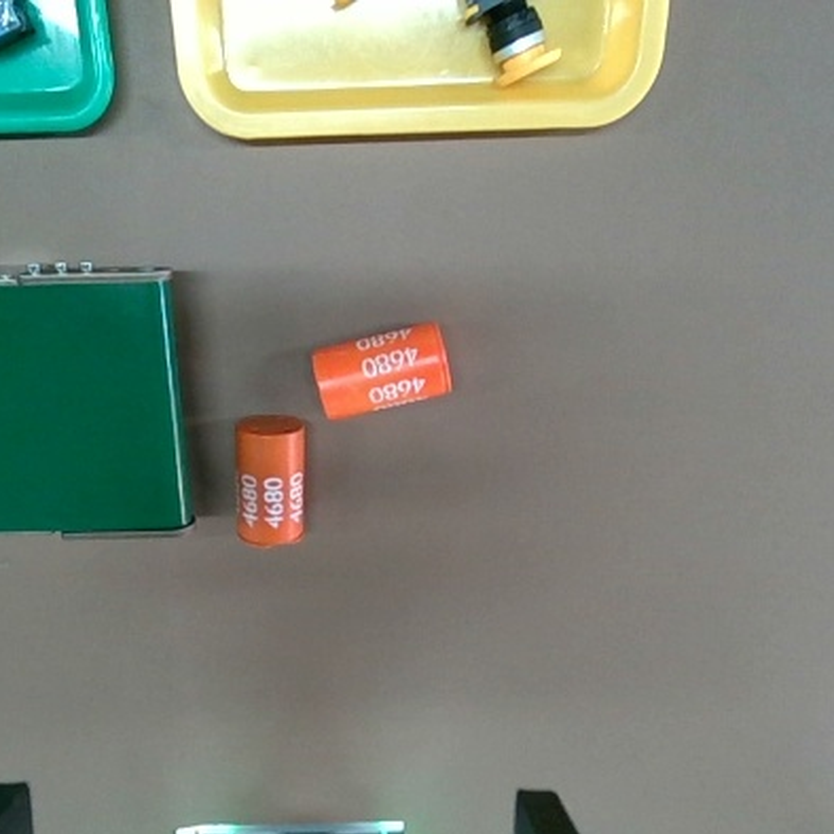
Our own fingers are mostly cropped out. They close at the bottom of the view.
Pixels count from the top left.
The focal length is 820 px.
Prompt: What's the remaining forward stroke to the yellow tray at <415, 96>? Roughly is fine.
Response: 13 in.

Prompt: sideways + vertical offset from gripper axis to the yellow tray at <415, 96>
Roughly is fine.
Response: Right 2 in, then up 10 in.

